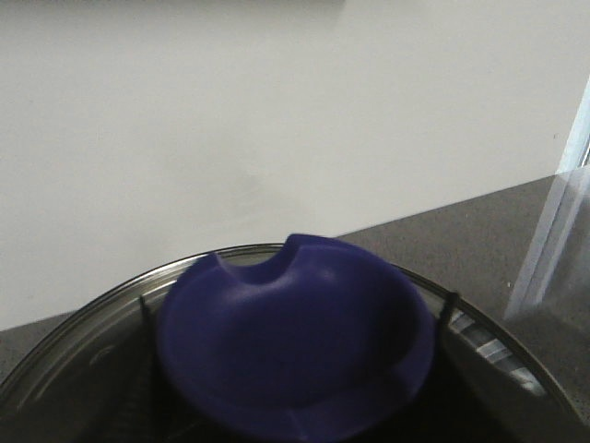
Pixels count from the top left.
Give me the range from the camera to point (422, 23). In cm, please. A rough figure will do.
About 45 cm.

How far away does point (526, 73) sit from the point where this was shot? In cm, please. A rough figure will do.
It's 55 cm away.

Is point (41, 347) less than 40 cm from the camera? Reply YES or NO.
YES.

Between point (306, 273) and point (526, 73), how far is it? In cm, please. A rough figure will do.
I'd say 55 cm.

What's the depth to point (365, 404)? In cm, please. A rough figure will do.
It's roughly 8 cm from the lens.

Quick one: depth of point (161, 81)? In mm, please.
Roughly 358 mm.

